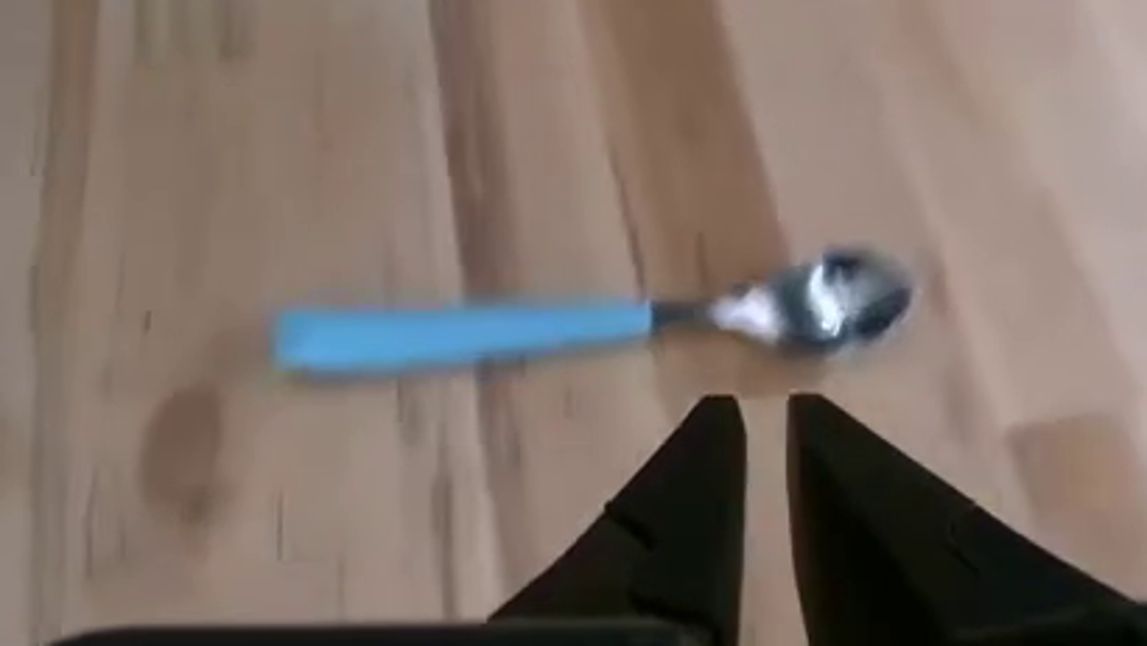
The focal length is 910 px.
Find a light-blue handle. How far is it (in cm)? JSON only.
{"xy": [334, 342], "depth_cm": 20.8}
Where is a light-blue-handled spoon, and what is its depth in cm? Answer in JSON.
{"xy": [829, 303], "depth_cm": 23.5}
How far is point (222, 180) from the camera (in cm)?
22.9
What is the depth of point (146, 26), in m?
0.244
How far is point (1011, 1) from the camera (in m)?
0.305
